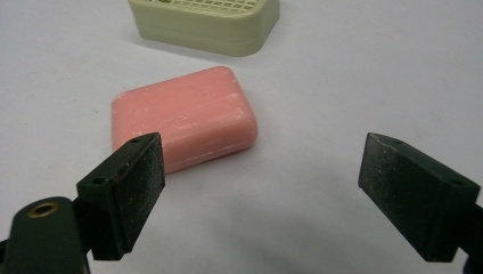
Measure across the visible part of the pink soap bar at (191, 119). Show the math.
Physical size ≈ 7.4 cm
Edge pixels: (112, 141), (249, 104)
Size in pixels = √((249 - 112)² + (141 - 104)²) = 142 px
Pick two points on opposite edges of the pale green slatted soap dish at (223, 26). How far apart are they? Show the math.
Physical size ≈ 11.8 cm
Edge pixels: (138, 27), (271, 27)
Size in pixels = 271 - 138 = 133 px
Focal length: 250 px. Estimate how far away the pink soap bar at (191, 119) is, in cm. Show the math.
Depth = focal length × physical size / size in pixels = 250 × 7.4 / 142 = 13.0 cm
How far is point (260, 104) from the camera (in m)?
0.17
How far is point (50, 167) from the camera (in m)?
0.15
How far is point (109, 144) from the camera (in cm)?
16.1
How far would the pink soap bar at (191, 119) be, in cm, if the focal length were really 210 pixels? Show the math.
Depth = focal length × physical size / size in pixels = 210 × 7.4 / 142 = 10.9 cm
